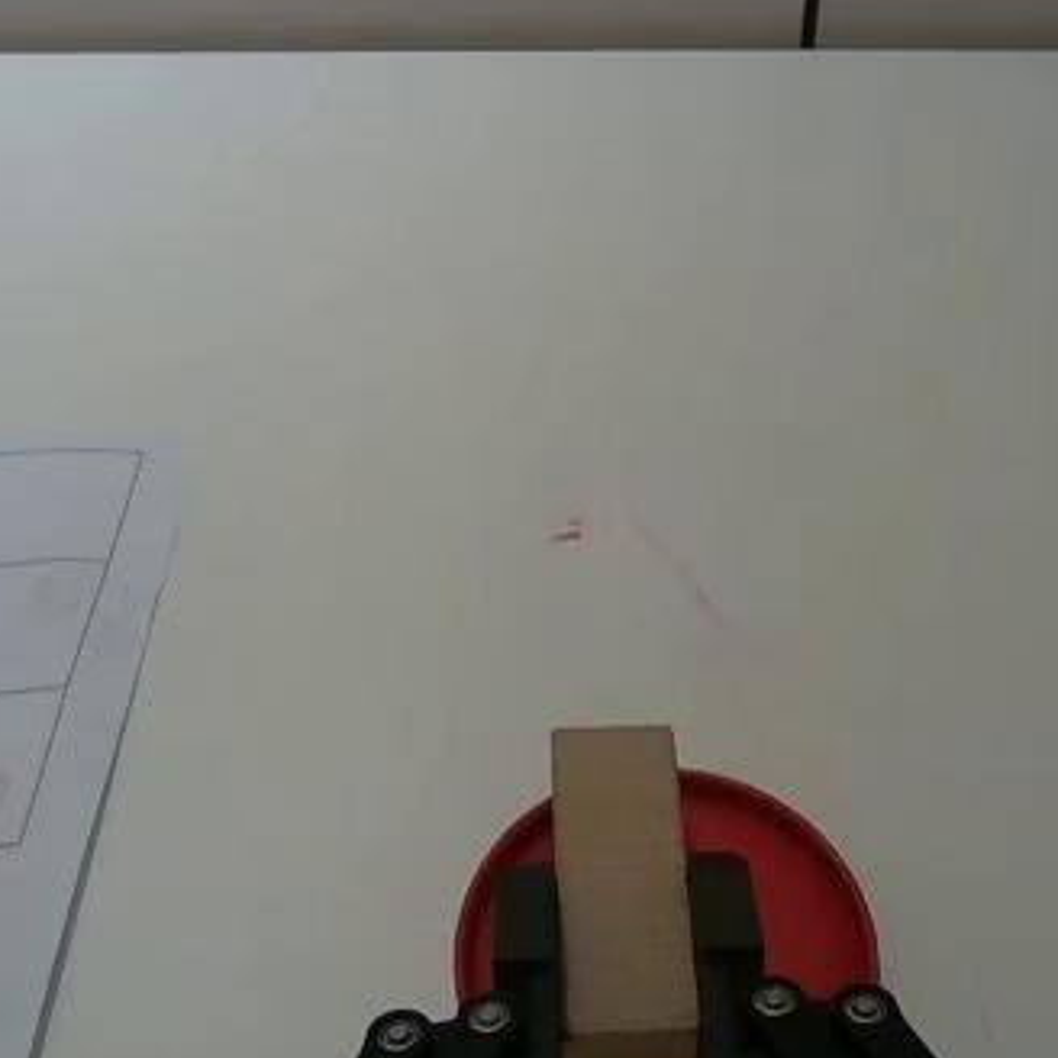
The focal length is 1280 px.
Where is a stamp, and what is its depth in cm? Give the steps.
Position in the image: (620, 830)
Endpoints: (558, 917), (687, 911)
Size in pixels = √((687 - 558)² + (917 - 911)²) = 129 px
Actual size ≈ 1.7 cm
Depth = focal length · actual size / size in pixels = 1280 · 1.7 / 129 = 16.9 cm
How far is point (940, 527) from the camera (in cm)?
25.9
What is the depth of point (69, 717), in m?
0.23
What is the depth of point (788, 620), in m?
0.24
